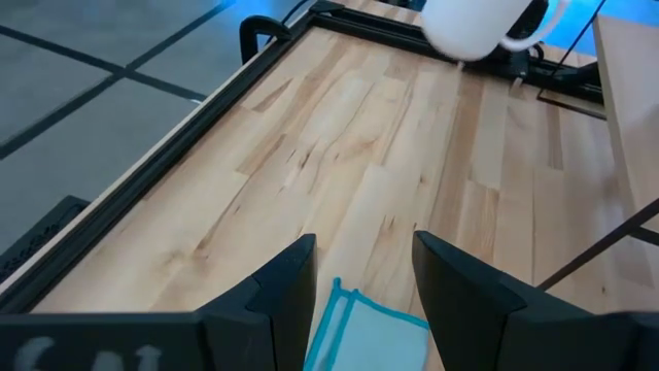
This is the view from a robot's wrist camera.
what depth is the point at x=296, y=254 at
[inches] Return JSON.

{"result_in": 3.4}

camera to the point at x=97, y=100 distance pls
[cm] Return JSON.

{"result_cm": 175.3}

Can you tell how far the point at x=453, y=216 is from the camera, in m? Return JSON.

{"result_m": 0.414}

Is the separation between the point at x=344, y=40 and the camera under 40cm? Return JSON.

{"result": false}

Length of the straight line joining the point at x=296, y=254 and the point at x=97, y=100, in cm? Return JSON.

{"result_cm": 213.3}

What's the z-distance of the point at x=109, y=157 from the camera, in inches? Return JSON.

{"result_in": 59.9}

